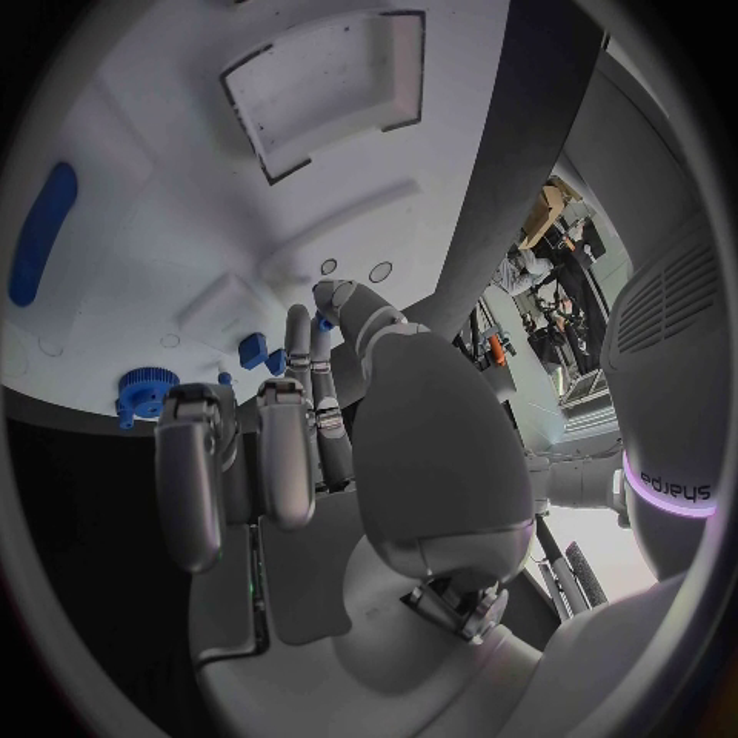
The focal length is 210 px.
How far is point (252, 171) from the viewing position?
0.224 feet

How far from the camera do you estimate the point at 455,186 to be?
0.124 meters

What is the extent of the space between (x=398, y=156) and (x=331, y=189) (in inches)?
1.62

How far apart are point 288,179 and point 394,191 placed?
0.064 metres

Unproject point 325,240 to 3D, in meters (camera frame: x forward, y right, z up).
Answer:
(0.116, -0.024, 0.063)

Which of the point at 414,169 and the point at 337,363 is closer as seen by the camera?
the point at 414,169

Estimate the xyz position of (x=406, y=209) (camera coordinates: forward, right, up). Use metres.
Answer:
(0.122, 0.029, 0.086)

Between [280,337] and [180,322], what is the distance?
8.9cm

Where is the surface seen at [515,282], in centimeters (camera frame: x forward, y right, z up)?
(207.9, 189.2, 86.2)

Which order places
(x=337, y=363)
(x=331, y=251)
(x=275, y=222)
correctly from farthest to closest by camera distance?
1. (x=337, y=363)
2. (x=331, y=251)
3. (x=275, y=222)

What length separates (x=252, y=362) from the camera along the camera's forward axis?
15.2cm

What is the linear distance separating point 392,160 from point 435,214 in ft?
0.211

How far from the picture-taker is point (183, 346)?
0.410ft

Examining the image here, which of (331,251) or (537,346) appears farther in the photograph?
(537,346)

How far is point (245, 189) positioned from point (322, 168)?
0.038 meters

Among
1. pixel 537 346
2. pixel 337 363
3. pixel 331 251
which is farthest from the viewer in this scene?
pixel 537 346

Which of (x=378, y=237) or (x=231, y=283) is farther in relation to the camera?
(x=378, y=237)

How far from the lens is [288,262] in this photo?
0.382ft

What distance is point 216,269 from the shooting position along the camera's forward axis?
0.317ft

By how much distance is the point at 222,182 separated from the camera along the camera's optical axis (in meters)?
0.064

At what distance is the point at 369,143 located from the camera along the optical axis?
80 mm

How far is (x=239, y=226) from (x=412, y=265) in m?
0.152

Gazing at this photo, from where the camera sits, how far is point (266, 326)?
158 mm
